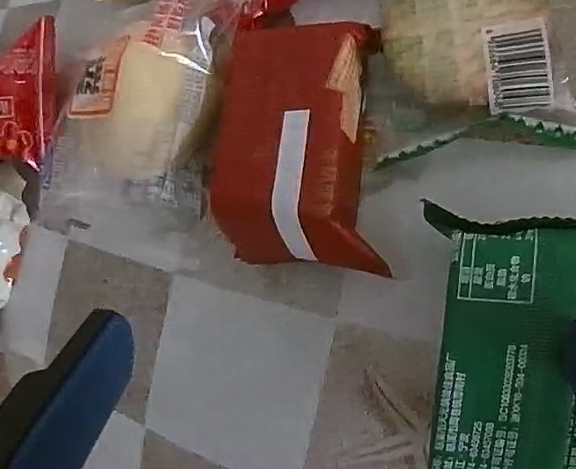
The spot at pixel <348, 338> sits 164 millimeters from the camera.
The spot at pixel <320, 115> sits 150 millimeters from the camera.
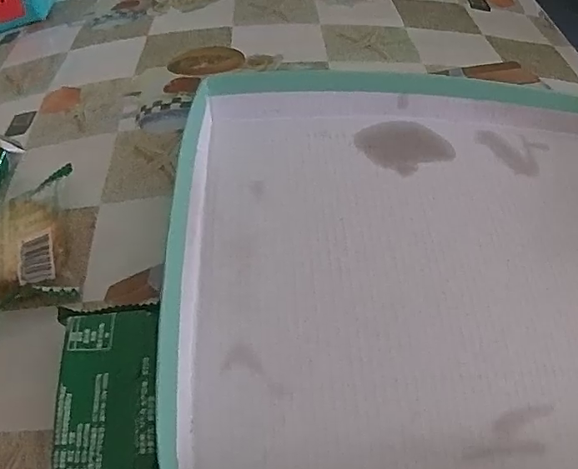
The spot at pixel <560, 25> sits 423 millimeters from the camera.
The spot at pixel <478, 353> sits 204 millimeters from the camera.
